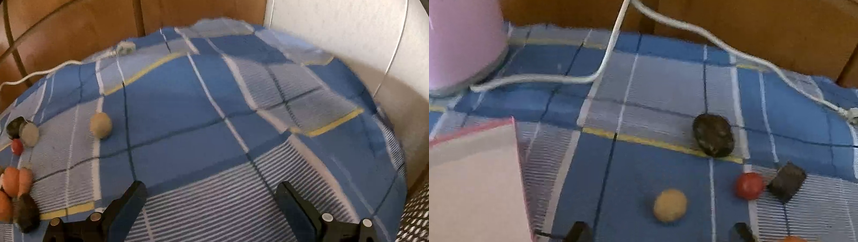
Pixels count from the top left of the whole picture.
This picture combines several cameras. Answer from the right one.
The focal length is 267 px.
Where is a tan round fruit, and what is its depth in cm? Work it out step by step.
Position in the image: (671, 205)
Edges: (653, 205), (687, 205)
Size in the image = 687 - 653 = 34 px
Actual size: about 2.7 cm
Distance from the camera = focal length * actual size / size in the image = 267 * 2.7 / 34 = 21.2 cm
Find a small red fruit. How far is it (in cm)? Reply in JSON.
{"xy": [749, 186], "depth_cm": 22.8}
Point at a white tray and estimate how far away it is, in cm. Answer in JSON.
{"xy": [444, 208], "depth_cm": 17.3}
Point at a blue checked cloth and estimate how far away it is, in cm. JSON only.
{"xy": [644, 166], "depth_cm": 24.1}
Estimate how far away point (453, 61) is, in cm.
23.2
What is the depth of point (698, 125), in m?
0.251
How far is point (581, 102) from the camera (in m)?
0.274
